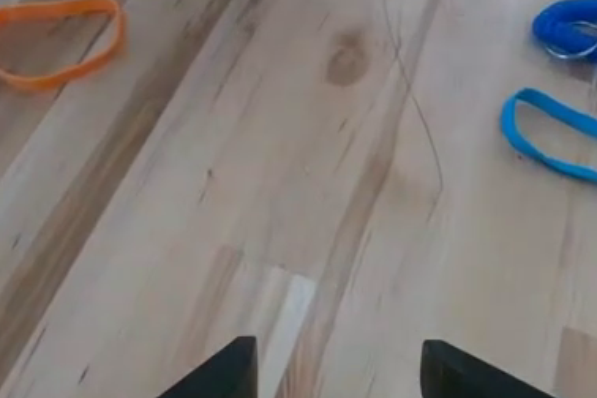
sideways offset of the blue coil located at 591,27 from fingertips = right 14 centimetres
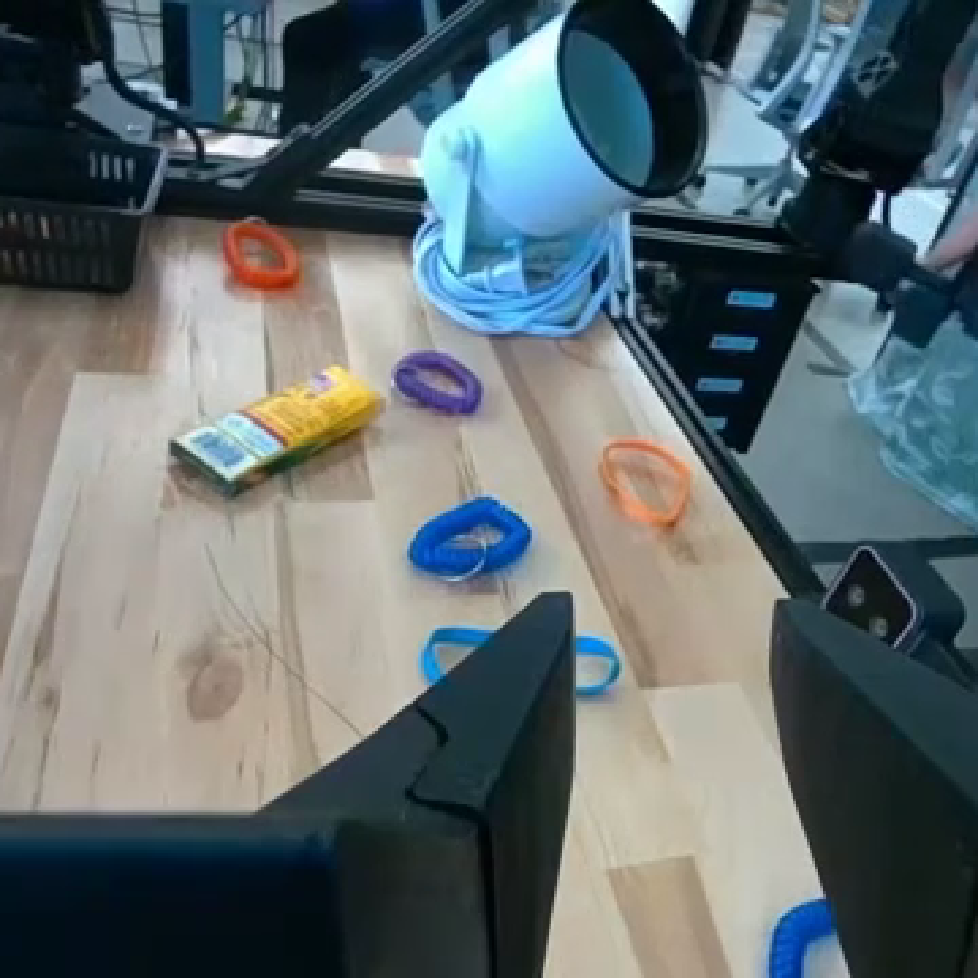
sideways offset of the yellow packet located at 273,430 from fingertips = left 16 centimetres
